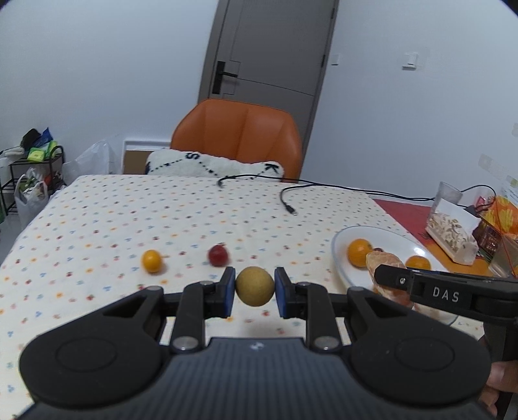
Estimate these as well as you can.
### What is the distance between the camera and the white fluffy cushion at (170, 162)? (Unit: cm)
Somewhere near 75.5 cm.

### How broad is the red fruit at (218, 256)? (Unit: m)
0.024 m

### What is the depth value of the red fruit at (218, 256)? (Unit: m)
It's about 0.269 m away.

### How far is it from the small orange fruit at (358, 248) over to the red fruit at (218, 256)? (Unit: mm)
Estimated: 182 mm.

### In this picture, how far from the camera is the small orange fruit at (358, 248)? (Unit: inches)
About 11.8 in from the camera.

